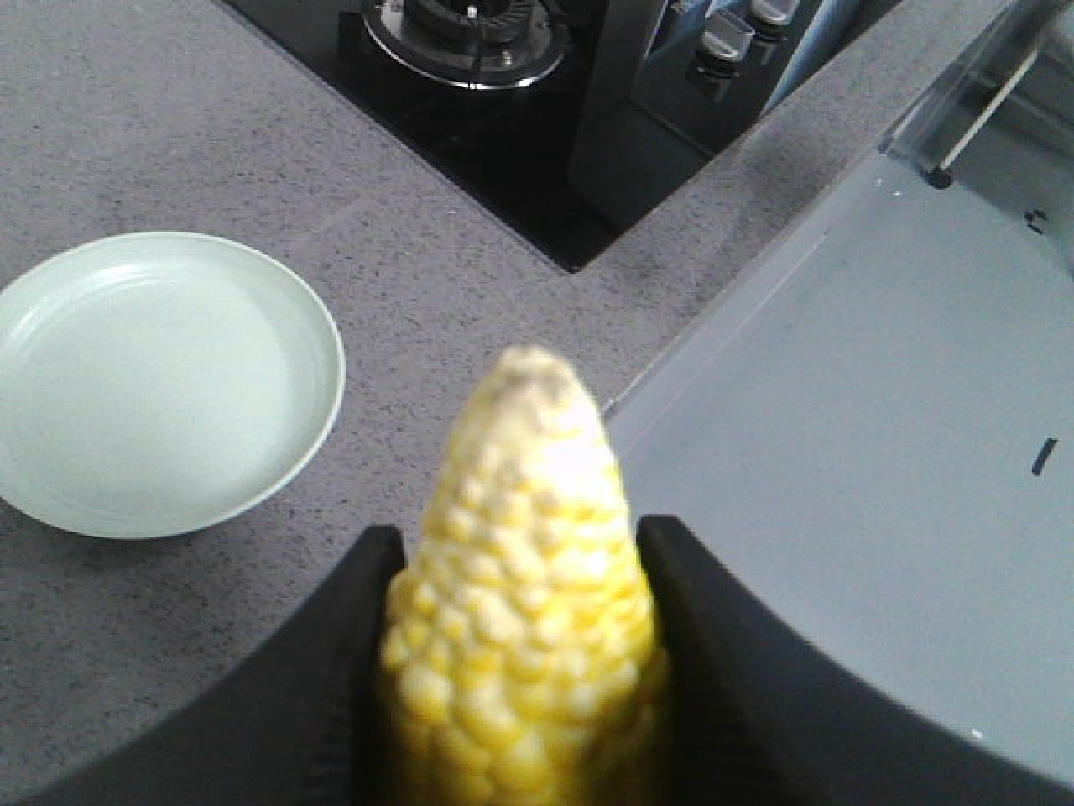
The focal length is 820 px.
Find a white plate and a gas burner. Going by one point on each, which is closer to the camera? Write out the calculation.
White plate: pixel (173, 361), depth ≈ 47.1 cm
Gas burner: pixel (464, 42), depth ≈ 65.6 cm
Comparison: 47.1 < 65.6
Closer: white plate
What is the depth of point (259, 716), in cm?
7.3
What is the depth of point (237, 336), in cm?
48.8
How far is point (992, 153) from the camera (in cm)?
219.3
